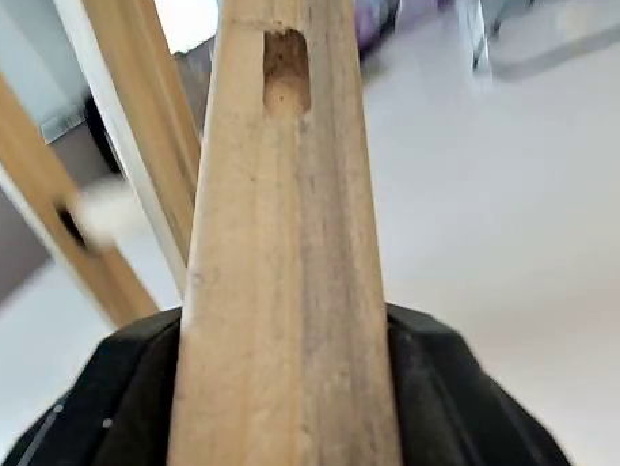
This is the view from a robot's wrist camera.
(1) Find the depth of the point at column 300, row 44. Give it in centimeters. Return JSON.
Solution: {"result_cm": 11.6}
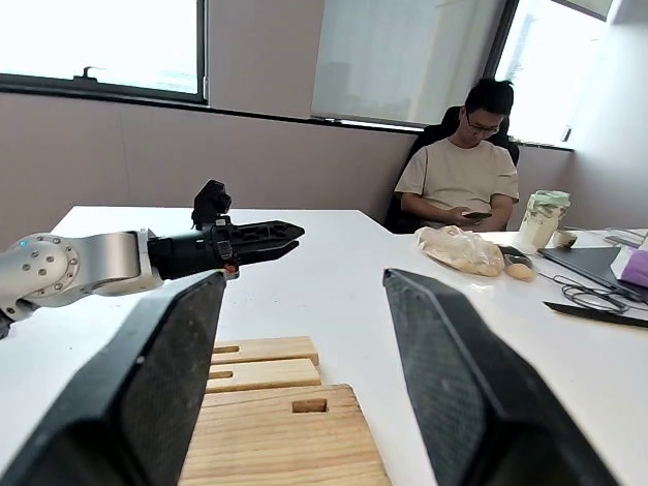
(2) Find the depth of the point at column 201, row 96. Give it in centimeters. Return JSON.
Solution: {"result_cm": 133.3}
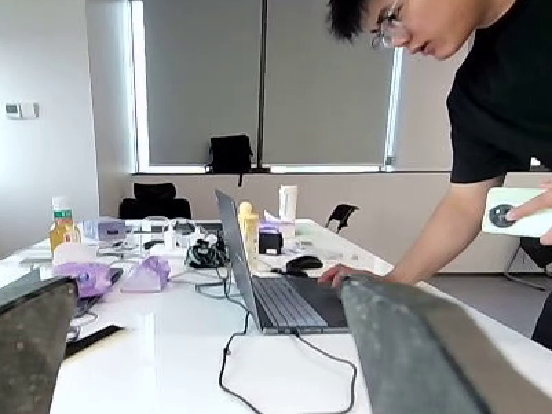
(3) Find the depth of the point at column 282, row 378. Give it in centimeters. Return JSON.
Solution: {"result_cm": 52.9}
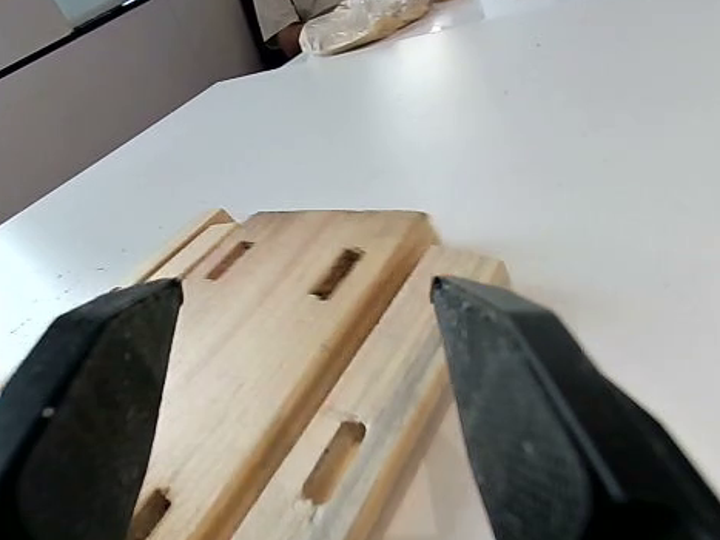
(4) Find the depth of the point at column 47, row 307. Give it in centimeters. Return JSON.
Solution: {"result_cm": 37.9}
